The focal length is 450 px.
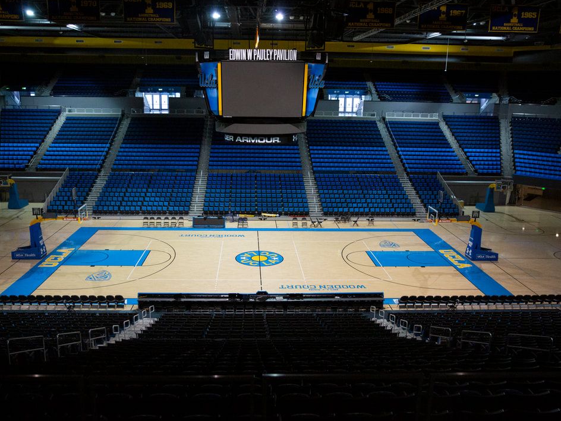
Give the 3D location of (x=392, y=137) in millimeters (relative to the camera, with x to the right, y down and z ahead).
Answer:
(9400, -6114, 37697)

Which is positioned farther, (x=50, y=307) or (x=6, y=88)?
(x=6, y=88)

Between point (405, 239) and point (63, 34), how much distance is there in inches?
1306

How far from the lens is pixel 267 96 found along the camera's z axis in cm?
1655

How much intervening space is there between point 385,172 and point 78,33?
28.0 meters

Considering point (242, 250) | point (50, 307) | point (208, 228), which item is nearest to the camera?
point (50, 307)

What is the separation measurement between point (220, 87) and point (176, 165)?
1820cm

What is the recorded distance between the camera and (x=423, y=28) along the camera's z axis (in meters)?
18.8

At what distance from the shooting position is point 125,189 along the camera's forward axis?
102ft

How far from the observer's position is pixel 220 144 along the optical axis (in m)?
36.1

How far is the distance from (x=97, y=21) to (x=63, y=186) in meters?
16.6

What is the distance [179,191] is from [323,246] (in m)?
12.2

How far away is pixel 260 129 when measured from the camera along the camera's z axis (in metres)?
17.2

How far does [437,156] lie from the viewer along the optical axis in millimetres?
35796

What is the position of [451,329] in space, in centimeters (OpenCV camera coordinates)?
(447, 310, 1174)

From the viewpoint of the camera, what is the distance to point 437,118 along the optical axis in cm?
4010

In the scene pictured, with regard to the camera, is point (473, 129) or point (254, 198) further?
point (473, 129)

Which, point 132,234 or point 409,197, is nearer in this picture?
point 132,234

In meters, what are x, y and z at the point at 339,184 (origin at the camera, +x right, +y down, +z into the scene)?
(4.28, -1.92, 32.43)

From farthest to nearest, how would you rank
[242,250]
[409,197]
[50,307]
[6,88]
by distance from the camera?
[6,88] > [409,197] > [242,250] > [50,307]

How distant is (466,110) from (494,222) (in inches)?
598

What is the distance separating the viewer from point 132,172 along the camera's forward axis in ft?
109

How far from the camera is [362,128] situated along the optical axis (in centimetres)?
3830
